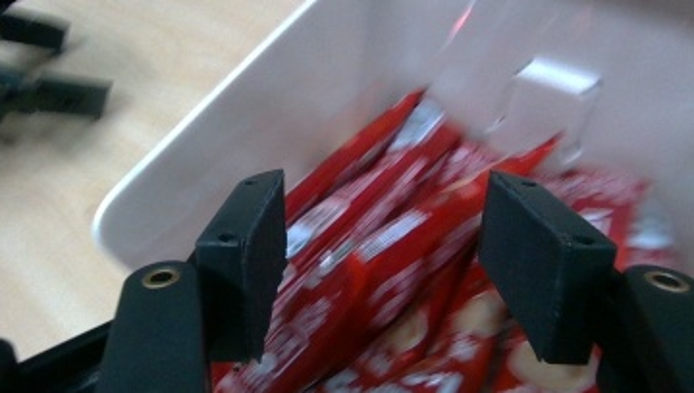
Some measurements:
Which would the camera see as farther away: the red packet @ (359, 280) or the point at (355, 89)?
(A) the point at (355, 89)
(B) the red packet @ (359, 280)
A
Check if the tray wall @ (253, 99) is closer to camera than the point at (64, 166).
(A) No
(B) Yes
B
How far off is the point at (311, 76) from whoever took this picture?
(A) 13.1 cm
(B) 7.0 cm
A
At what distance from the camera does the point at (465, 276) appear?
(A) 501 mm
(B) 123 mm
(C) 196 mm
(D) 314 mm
B
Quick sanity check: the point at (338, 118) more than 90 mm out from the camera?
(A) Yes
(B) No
A
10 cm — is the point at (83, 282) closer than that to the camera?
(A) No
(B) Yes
A
